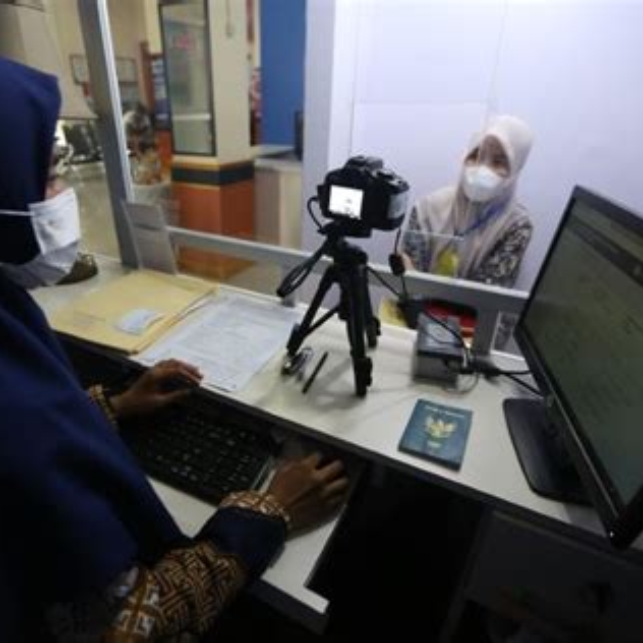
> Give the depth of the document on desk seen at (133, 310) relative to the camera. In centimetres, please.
86.1 centimetres.
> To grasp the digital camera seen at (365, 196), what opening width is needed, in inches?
4.3 inches.
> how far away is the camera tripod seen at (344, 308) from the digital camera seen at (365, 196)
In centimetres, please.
14.9 centimetres.
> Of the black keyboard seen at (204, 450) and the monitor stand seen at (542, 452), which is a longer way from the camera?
The black keyboard.
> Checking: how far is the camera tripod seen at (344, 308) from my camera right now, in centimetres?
68.6 centimetres.
